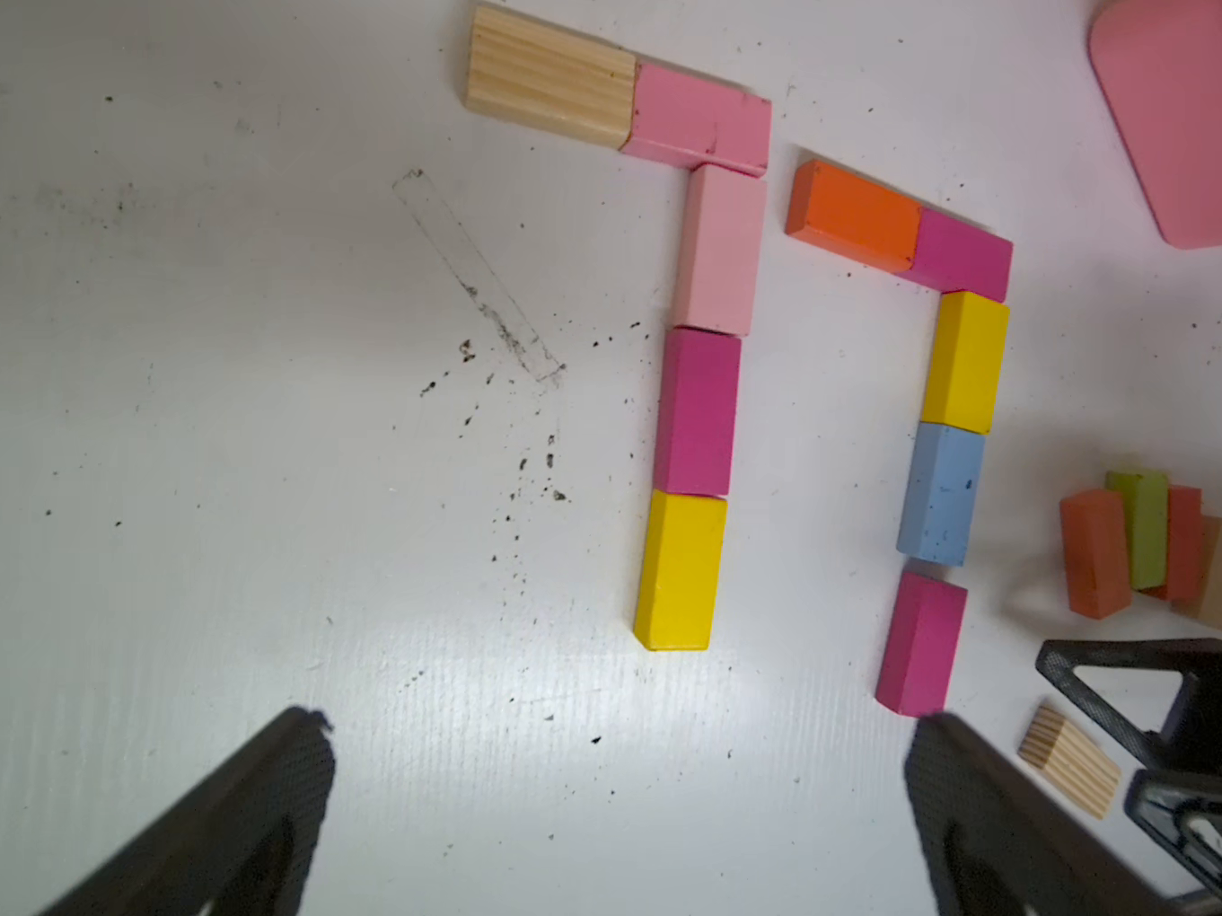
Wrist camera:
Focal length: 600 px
Input: How wide should I open the fingers to get around the blue block at x=945, y=449?
Output: 3.2 centimeters
Input: How much length does the pink block at x=700, y=123 have?
Output: 5.8 centimeters
Input: The glossy yellow block at x=689, y=520 — how wide is it in reality?
Output: 3.1 centimeters
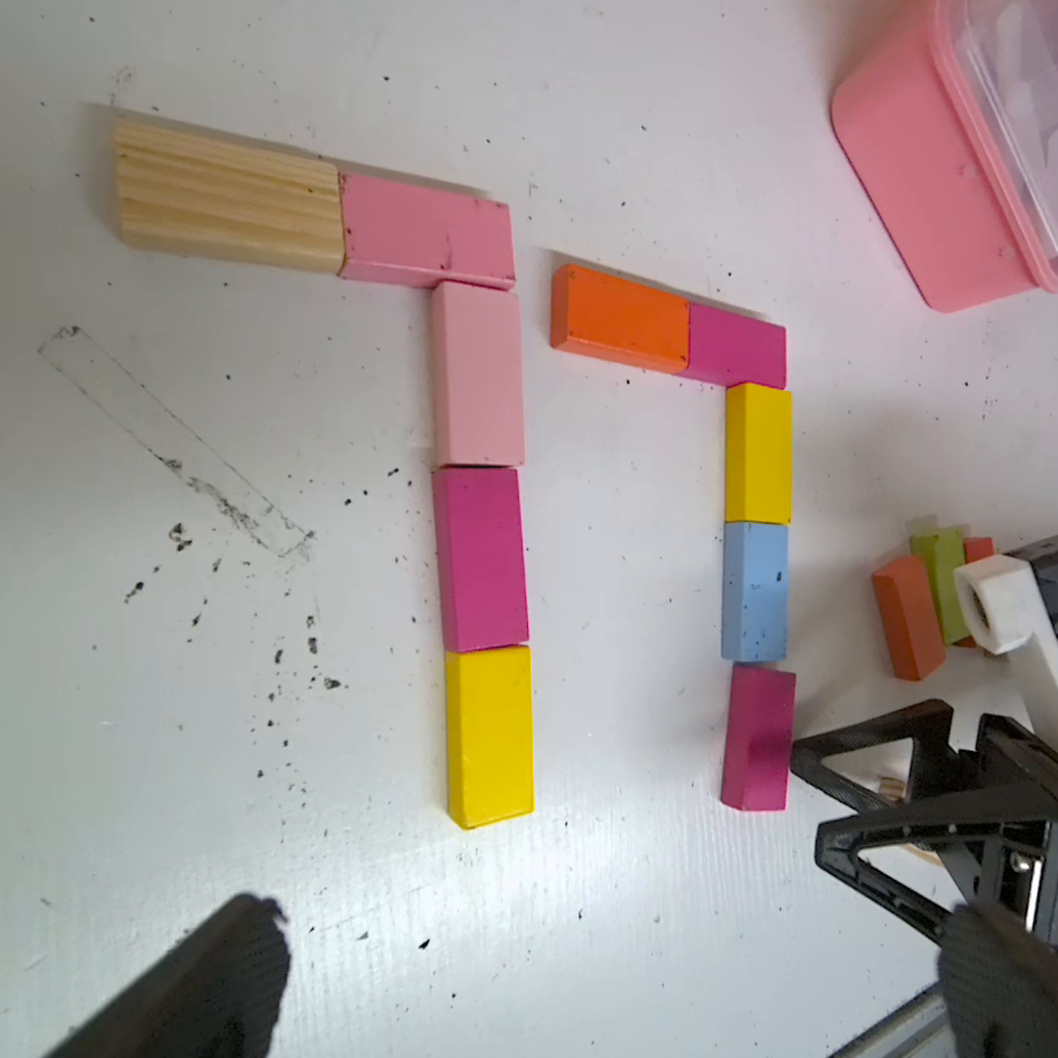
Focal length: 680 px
Input: How wide should I open the fingers to get around the yellow block at x=488, y=680?
Output: 3.0 centimeters
